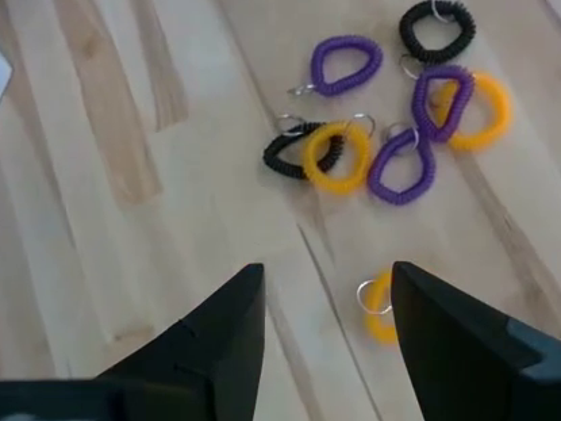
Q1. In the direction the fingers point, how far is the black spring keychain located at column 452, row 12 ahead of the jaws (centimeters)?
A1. The black spring keychain located at column 452, row 12: 25.1 cm.

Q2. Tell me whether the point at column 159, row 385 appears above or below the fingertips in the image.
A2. In the image, the point at column 159, row 385 is below the fingertips.

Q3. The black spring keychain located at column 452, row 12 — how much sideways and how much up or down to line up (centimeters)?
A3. 10.3 cm right and 7.9 cm up, roughly.

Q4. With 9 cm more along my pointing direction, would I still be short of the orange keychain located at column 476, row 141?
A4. Yes

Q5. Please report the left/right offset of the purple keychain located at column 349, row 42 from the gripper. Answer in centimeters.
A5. 3.0 cm right.

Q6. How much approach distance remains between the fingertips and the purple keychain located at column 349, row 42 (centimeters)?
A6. 25.6 cm.

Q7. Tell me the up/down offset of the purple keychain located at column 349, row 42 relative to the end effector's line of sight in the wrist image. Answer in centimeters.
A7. About 5.9 cm up.

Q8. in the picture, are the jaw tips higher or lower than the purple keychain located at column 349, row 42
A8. The jaw tips are lower in the picture.

